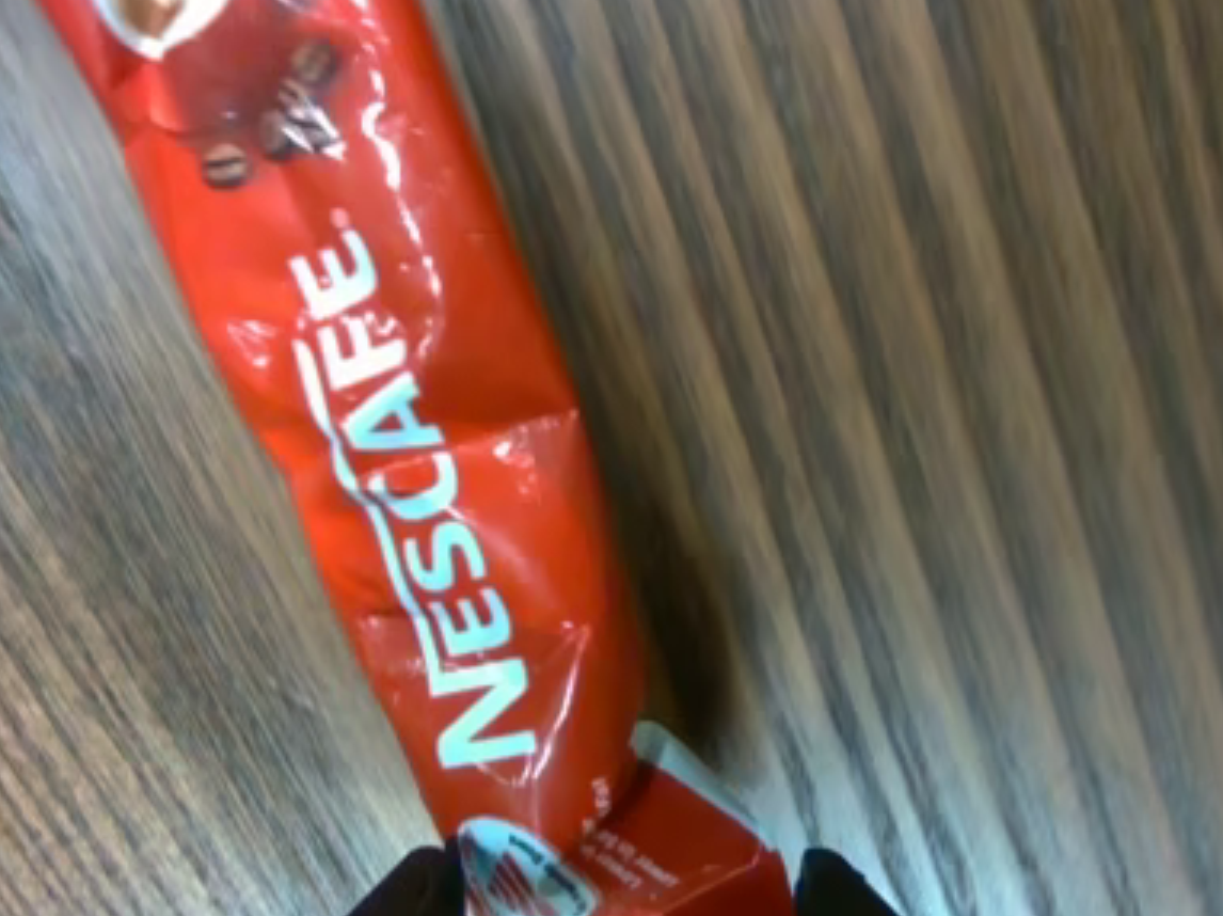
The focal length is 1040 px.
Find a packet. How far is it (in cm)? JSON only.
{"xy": [248, 43], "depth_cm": 7.7}
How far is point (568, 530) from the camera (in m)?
0.085
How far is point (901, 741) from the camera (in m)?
0.108
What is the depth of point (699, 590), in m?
0.103
